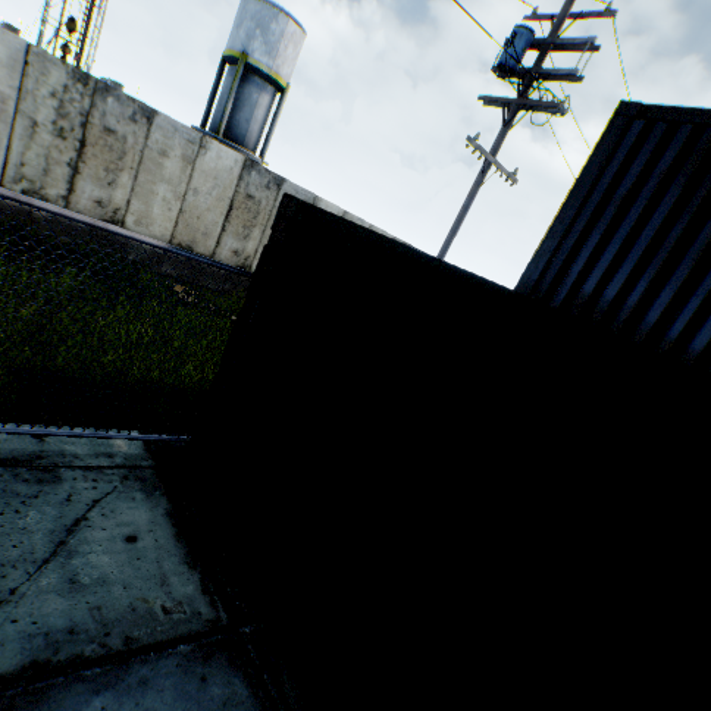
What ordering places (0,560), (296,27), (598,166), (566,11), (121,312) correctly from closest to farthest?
(0,560)
(598,166)
(121,312)
(566,11)
(296,27)

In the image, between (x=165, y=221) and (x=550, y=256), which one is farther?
(x=165, y=221)

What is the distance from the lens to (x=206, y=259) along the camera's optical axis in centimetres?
442

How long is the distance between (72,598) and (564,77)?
42.6ft

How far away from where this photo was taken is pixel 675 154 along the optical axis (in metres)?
6.24

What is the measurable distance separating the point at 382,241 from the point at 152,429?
392 cm

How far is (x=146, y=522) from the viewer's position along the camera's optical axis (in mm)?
3948

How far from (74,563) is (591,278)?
6749 mm

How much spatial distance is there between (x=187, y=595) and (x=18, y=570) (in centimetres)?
116

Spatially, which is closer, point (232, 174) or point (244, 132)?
point (232, 174)

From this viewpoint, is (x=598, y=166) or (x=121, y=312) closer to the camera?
(x=598, y=166)

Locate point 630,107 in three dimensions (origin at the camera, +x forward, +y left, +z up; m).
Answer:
(6.68, -3.61, 3.24)

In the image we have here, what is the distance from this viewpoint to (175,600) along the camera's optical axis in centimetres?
334

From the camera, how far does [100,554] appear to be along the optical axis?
3422 millimetres

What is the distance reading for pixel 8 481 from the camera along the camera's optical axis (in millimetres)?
3685

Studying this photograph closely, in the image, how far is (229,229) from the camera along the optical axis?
1335 centimetres

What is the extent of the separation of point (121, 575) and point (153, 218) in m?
10.6

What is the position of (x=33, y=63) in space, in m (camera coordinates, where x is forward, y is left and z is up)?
(9.53, 6.43, 5.74)

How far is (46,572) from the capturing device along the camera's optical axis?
308 centimetres

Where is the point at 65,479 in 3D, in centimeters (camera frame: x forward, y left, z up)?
(399, 259, -111)

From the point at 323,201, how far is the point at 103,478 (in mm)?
12087

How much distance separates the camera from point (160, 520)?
4045 mm

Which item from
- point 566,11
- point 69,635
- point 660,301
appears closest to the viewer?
point 69,635
